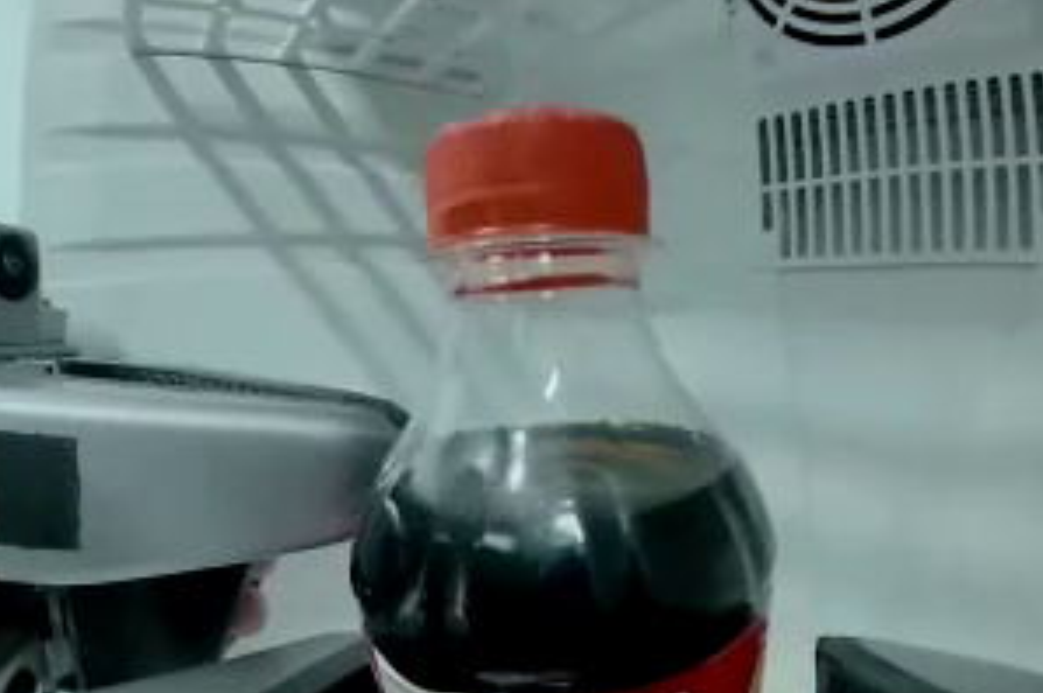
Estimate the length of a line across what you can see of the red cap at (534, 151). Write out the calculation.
Actual span ≈ 1.4 cm
Edge pixels: (532, 108), (539, 231)
Span in pixels = √((539 - 532)² + (231 - 108)²) = 123 px
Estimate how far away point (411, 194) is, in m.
0.219
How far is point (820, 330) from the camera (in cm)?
16.7
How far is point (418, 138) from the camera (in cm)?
22.0
